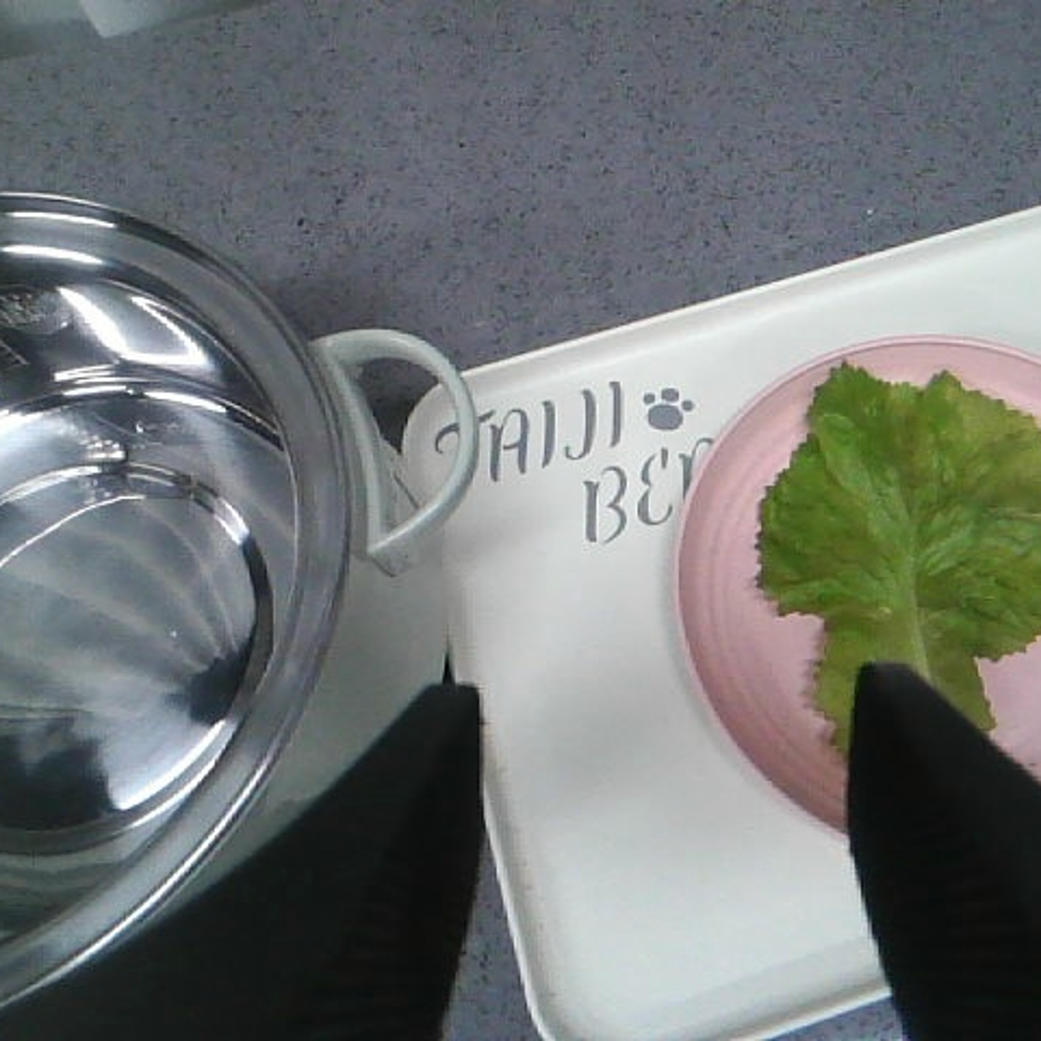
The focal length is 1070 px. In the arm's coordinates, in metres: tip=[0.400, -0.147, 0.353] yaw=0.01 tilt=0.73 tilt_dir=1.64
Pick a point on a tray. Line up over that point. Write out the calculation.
Tray: at (682, 905)
Spot straight below the gripper: (674, 828)
Offset right in the picture: about 0.003 m
Offset up in the picture: about -0.025 m
Picture right, in the arm's axes = (cos(yaw), sin(yaw)) = (cos(0.01), sin(0.01)) = (1.000, 0.010)
Picture up, in the arm's axes = (-sin(yaw), cos(yaw)) = (-0.010, 1.000)
Move = offset right * picture right + offset up * picture up = 0.003 * (1.000, 0.010) + (-0.025) * (-0.010, 1.000) = (0.003, -0.025) m
New position = tip + move = (0.400, -0.147) + (0.003, -0.025) = (0.403, -0.172) m
Length of the move = sqrt(0.003^2 + (-0.025)^2) = 0.025 m
Lined up to begin with (within 0.02 m)? 0.025 >= 0.02, so no
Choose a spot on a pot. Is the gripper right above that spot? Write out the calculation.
Pot: at (220, 597)
Spot straight below the gripper: (674, 828)
Offset right in the picture: about -0.163 m
Offset up in the picture: about 0.077 m
Picture right, in the arm's axes = (cos(yaw), sin(yaw)) = (cos(0.01), sin(0.01)) = (1.000, 0.010)
Picture up, in the arm's axes = (-sin(yaw), cos(yaw)) = (-0.010, 1.000)
Move = offset right * picture right + offset up * picture up = -0.163 * (1.000, 0.010) + 0.077 * (-0.010, 1.000) = (-0.164, 0.075) m
New position = tip + move = (0.400, -0.147) + (-0.164, 0.075) = (0.236, -0.072) m
Length of the move = sqrt((-0.164)^2 + 0.075^2) = 0.180 m
Lined up (within 0.02 m)? 0.180 >= 0.02, so no
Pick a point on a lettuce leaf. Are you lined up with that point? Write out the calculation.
Lettuce leaf: at (924, 519)
Spot straight below the gripper: (674, 828)
Offset right in the picture: about 0.092 m
Offset up in the picture: about 0.109 m
Picture right, in the arm's axes = (cos(yaw), sin(yaw)) = (cos(0.01), sin(0.01)) = (1.000, 0.010)
Picture up, in the arm's axes = (-sin(yaw), cos(yaw)) = (-0.010, 1.000)
Move = offset right * picture right + offset up * picture up = 0.092 * (1.000, 0.010) + 0.109 * (-0.010, 1.000) = (0.091, 0.110) m
New position = tip + move = (0.400, -0.147) + (0.091, 0.110) = (0.491, -0.037) m
Length of the move = sqrt(0.091^2 + 0.110^2) = 0.143 m
Lined up (within 0.02 m)? 0.143 >= 0.02, so no
